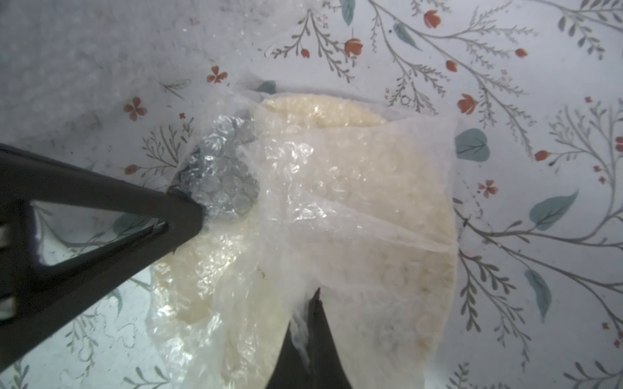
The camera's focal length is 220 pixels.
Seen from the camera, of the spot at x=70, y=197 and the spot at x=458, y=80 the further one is the spot at x=458, y=80.
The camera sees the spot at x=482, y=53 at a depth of 13.8cm.
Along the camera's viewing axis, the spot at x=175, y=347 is 12.3cm out.
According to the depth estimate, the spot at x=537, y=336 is 12.5cm from the camera.
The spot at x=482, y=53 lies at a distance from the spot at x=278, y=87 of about 13.1cm.
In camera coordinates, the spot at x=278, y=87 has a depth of 13.8cm.
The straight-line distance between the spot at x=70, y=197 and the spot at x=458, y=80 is 19.4cm.
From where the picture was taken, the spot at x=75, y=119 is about 13.8cm away.
